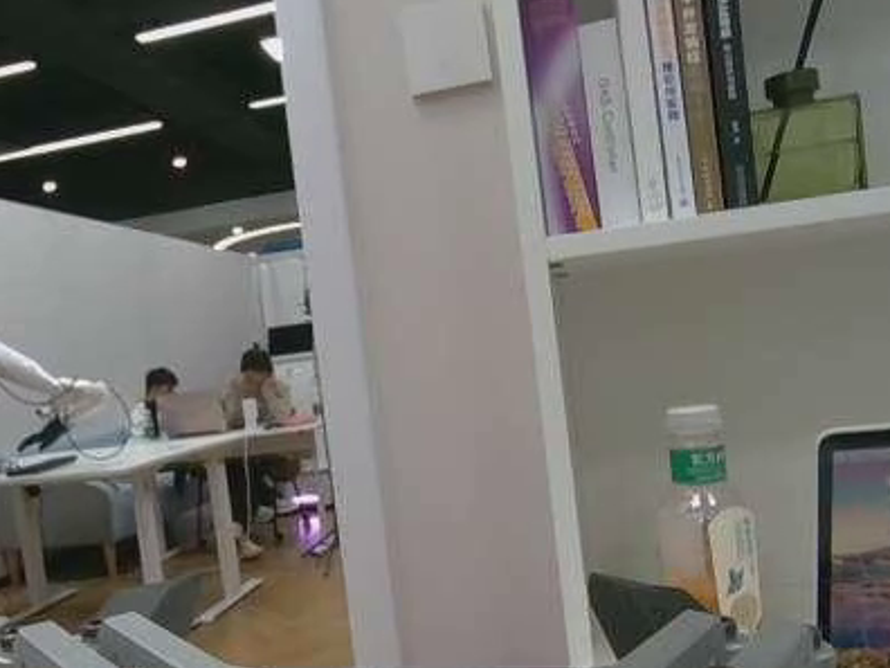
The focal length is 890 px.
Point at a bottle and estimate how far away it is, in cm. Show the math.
Position in the image: (704, 522)
Opposite edges: (658, 522), (752, 516)
Size in pixels = √((752 - 658)² + (522 - 516)²) = 94 px
Real size ≈ 6.8 cm
Distance from the camera = focal length · real size / size in pixels = 890 · 6.8 / 94 = 64.4 cm
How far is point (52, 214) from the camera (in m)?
5.466
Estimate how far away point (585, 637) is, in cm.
67.1
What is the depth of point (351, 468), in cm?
97.3
